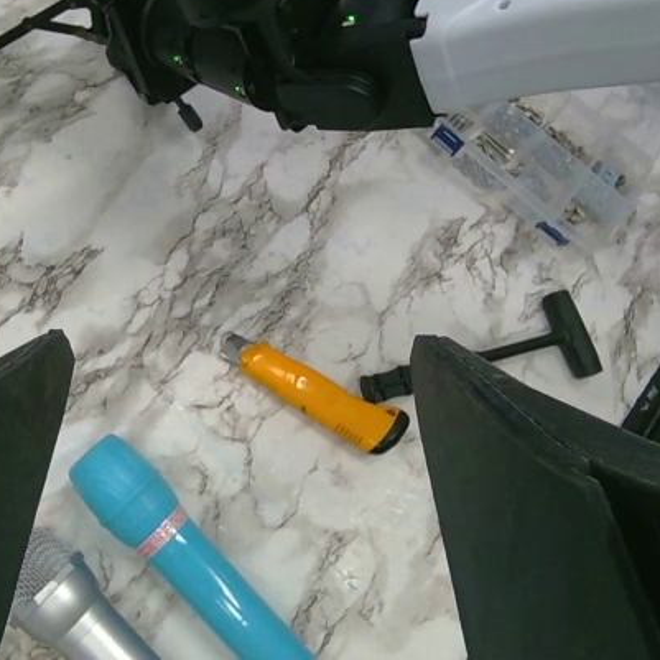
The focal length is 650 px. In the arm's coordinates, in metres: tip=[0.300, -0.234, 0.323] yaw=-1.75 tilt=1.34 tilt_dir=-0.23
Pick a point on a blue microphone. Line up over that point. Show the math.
Blue microphone: at (180, 552)
Going straight down, the gripper lands at: (162, 498)
Error right in the picture ≈ 0.012 m
Error up in the picture ≈ -0.029 m
Picture right, in the arm's axes = (cos(yaw), sin(yaw)) = (cos(-1.75), sin(-1.75)) = (-0.178, -0.984)
Picture up, in the arm's axes = (-sin(yaw), cos(yaw)) = (0.984, -0.178)
Move = error right × picture right + error up × picture up = 0.012 × (-0.178, -0.984) + (-0.029) × (0.984, -0.178) = (-0.031, -0.007) m
Target = tip + move = (0.300, -0.234) + (-0.031, -0.007) = (0.269, -0.241) m
Distance to move = √((-0.031)² + (-0.007)²) = 0.032 m
Lined up before the move (within 0.02 m)? 0.032 ≥ 0.02, so no
